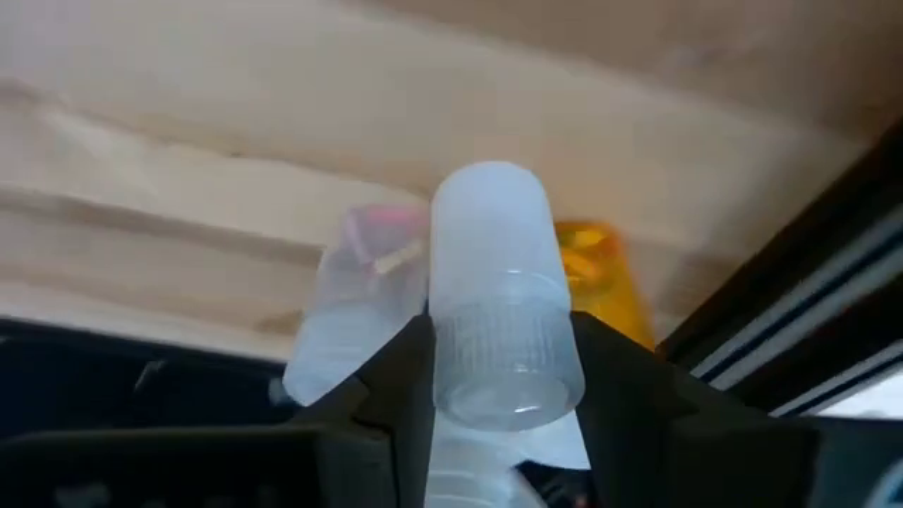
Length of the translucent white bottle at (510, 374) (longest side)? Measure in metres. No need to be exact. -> 0.07 m
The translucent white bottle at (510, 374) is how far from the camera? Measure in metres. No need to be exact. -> 0.09 m
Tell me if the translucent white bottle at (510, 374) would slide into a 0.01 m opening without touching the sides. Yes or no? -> no
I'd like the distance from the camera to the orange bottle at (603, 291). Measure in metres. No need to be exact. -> 0.15 m
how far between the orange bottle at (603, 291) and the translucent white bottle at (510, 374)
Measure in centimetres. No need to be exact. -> 6 cm
